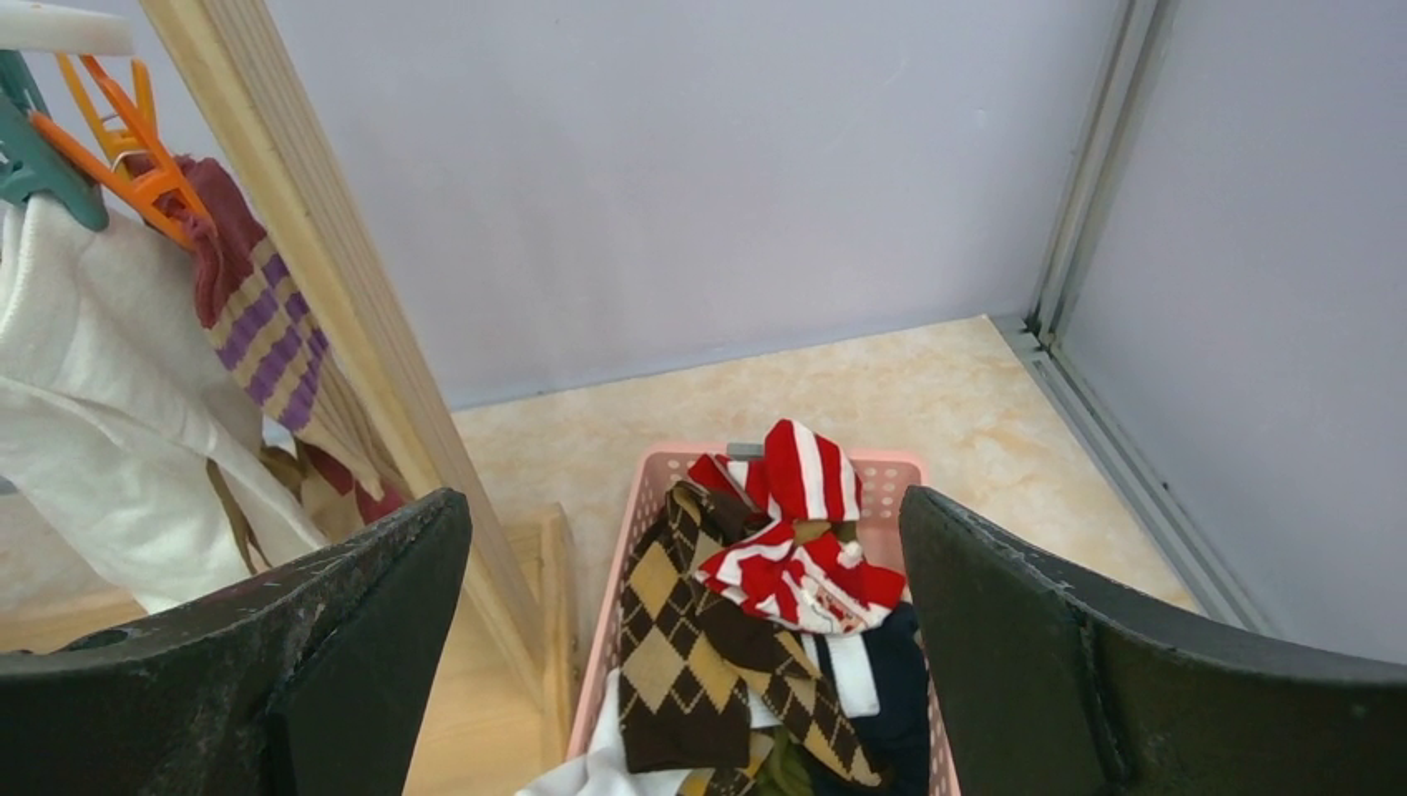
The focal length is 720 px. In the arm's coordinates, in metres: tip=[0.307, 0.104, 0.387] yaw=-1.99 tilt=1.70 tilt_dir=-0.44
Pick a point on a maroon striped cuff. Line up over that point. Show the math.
Maroon striped cuff: at (254, 325)
Where the gripper would land: below the image
Gap right in the image: about -0.190 m
Gap up in the image: about 0.149 m
Image right, in the arm's axes = (cos(yaw), sin(yaw)) = (cos(-1.99), sin(-1.99)) = (-0.407, -0.913)
Image up, in the arm's axes = (-sin(yaw), cos(yaw)) = (0.913, -0.407)
Move = gap right * image right + gap up * image up = -0.190 * (-0.407, -0.913) + 0.149 * (0.913, -0.407) = (0.213, 0.113) m
Target = tip + move = (0.307, 0.104) + (0.213, 0.113) = (0.520, 0.217) m
Length of the move = sqrt(0.213^2 + 0.113^2) = 0.241 m
Already lined up (within 0.02 m)? 0.241 >= 0.02, so no
